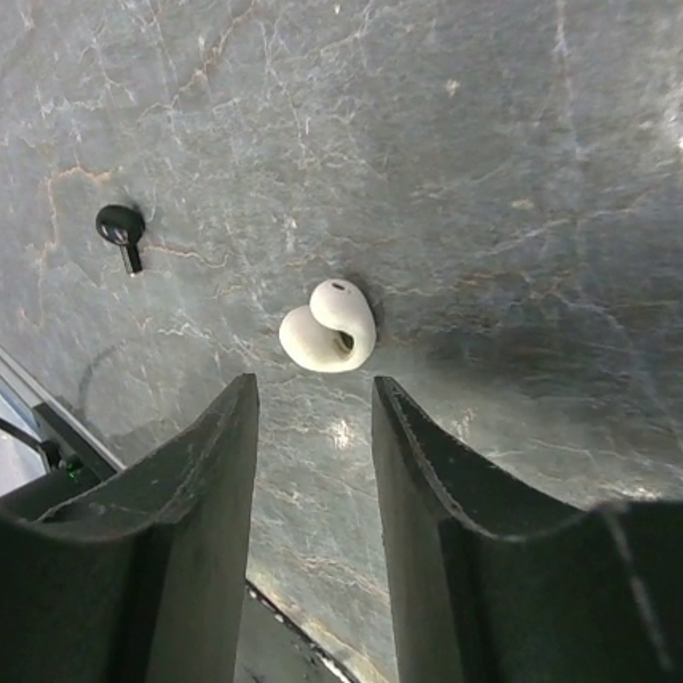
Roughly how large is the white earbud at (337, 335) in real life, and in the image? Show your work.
True span: about 2.0 cm
Edge pixels: (308, 306), (363, 361)
Span in pixels = sqrt((363 - 308)^2 + (361 - 306)^2) = 78 px
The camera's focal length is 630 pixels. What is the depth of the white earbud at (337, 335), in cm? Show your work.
Distance = focal length * true span / span in pixels = 630 * 2.0 / 78 = 16.2 cm
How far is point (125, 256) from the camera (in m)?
0.251
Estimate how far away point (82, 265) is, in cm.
30.8
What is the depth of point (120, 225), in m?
0.237
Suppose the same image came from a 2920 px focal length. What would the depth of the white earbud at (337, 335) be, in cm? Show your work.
Distance = focal length * true span / span in pixels = 2920 * 2.0 / 78 = 74.9 cm
